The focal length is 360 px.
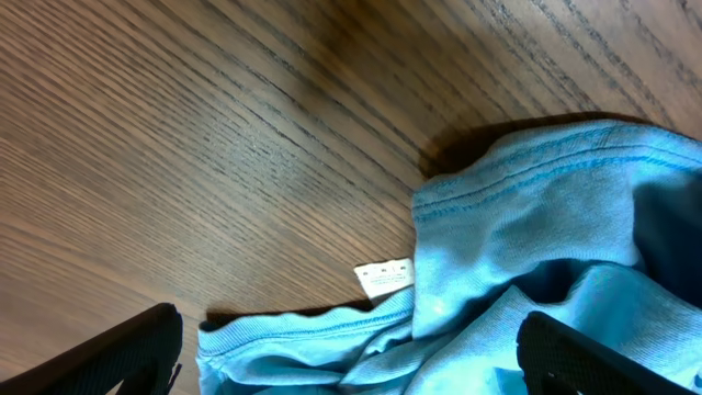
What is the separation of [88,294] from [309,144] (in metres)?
0.177

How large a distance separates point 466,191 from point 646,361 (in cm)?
7.0

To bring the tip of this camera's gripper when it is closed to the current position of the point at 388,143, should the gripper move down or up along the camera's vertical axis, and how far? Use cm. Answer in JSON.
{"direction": "up", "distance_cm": 5.3}

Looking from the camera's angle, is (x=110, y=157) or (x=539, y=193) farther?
(x=110, y=157)

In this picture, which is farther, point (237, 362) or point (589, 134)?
point (237, 362)

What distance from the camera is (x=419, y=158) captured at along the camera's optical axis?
12.4 centimetres

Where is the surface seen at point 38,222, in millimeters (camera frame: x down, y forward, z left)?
(11, 170, 152)

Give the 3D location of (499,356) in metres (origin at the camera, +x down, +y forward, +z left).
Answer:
(0.057, 0.129, -0.054)

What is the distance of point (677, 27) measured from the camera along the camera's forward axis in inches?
3.56

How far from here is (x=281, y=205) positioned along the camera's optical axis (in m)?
0.145

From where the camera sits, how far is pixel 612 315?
108mm

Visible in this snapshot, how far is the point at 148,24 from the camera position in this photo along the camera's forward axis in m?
0.107

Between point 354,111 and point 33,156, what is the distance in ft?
0.444

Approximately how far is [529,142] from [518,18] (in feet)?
0.114

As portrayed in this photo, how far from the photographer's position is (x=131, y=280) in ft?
0.627

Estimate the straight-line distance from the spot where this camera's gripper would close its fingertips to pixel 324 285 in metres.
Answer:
0.080

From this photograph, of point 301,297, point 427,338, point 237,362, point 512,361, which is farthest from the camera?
point 237,362

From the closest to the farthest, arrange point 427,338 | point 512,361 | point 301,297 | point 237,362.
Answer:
point 512,361
point 427,338
point 301,297
point 237,362

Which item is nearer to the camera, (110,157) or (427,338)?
(110,157)

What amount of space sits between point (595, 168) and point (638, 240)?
35 millimetres

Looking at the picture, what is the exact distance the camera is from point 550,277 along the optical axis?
0.118 meters

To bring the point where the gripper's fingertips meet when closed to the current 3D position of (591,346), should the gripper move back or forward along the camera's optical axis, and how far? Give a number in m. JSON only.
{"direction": "back", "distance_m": 0.024}

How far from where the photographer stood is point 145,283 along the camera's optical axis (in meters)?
0.192

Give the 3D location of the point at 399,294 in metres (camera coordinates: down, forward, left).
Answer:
(0.045, 0.166, -0.022)

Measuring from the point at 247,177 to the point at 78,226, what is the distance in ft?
0.323

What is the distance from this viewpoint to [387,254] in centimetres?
15.5

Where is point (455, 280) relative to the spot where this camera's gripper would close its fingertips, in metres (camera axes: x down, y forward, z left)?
(-0.005, 0.029, -0.037)
